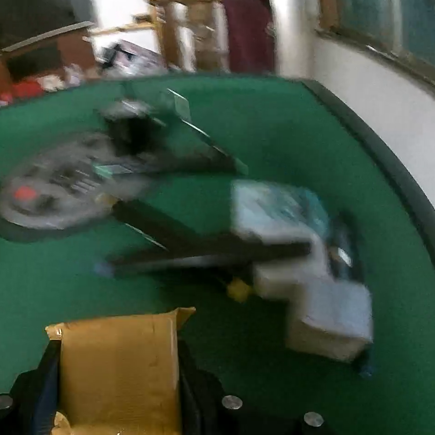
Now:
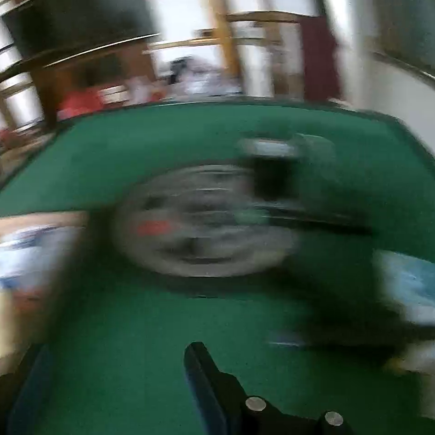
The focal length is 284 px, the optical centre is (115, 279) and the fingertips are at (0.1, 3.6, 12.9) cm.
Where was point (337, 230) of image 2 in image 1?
[198, 173]
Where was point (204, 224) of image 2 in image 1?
[66, 183]
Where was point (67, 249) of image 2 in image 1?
out of view
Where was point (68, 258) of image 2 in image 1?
out of view
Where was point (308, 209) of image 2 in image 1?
[160, 157]
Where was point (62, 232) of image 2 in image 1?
out of view
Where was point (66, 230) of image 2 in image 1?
out of view
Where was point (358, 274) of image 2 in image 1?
[213, 207]
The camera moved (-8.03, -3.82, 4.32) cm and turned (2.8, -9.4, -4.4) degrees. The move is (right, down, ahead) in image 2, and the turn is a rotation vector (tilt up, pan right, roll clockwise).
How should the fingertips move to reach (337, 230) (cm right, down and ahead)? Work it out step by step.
Match in image 1: (198, 173)
Lens distortion: too large to triangulate
Depth ≈ 19.9 cm
Right of the camera ≈ 20.5 cm
Down from the camera ≈ -4.5 cm
Offset = (right, down, depth) - fingertips = (20.5, -4.5, 19.9) - (0.1, 3.6, 12.9) = (20.4, -8.1, 7.0) cm
Is that point where the fingertips would close? no
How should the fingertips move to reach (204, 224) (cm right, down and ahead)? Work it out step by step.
Match in image 1: (66, 183)
Lens distortion: too large to triangulate
Depth ≈ 25.5 cm
Right of the camera ≈ 8.4 cm
Down from the camera ≈ -5.2 cm
Offset = (right, down, depth) - fingertips = (8.4, -5.2, 25.5) - (0.1, 3.6, 12.9) = (8.3, -8.8, 12.6) cm
Is that point where the fingertips would close? no
